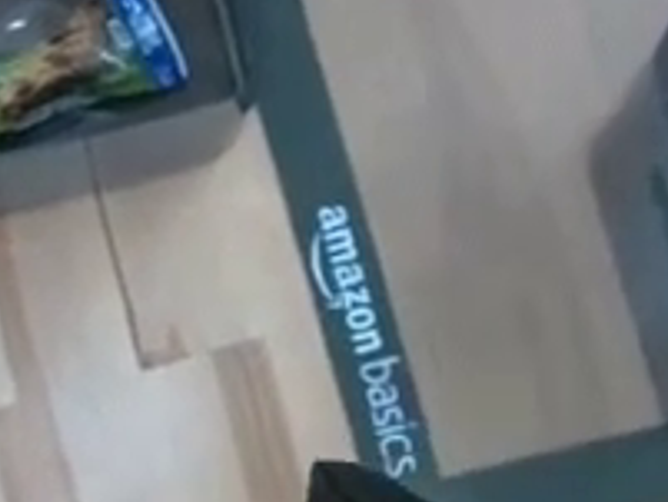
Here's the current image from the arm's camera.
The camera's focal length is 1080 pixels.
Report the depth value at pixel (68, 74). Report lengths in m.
0.356 m from the camera.
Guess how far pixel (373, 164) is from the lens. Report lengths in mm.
Roughly 388 mm from the viewpoint.
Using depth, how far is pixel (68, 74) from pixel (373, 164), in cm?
Best guess: 10.8 cm.
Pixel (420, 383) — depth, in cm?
Around 37.4 cm.
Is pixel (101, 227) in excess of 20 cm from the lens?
yes
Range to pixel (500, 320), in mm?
381 mm.
